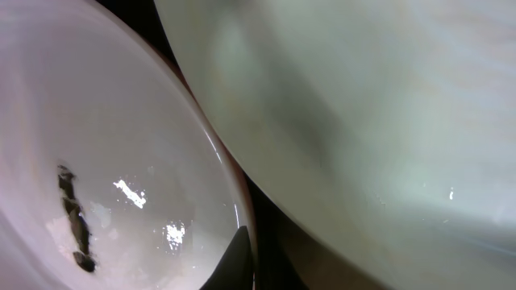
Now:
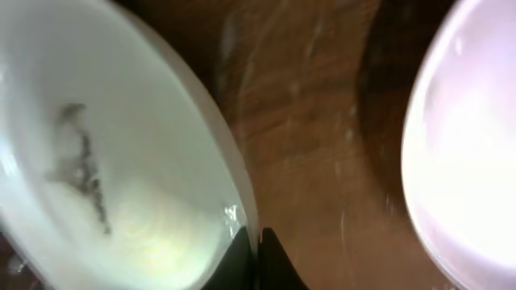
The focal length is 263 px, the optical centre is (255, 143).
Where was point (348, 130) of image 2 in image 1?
out of view
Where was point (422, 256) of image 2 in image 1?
out of view
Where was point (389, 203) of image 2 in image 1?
out of view
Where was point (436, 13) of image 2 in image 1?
out of view
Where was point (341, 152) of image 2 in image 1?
out of view
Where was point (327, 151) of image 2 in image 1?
out of view
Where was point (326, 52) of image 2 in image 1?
out of view
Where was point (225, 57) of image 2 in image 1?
out of view
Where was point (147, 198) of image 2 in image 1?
out of view
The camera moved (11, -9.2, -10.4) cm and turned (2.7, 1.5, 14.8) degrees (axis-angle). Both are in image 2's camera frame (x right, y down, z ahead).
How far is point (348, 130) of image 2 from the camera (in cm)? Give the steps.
Match in image 1: out of view, so can't triangulate
Depth by eye: about 12.6 cm
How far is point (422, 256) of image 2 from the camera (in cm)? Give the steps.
Match in image 1: out of view, so can't triangulate
Depth by eye: about 13.9 cm
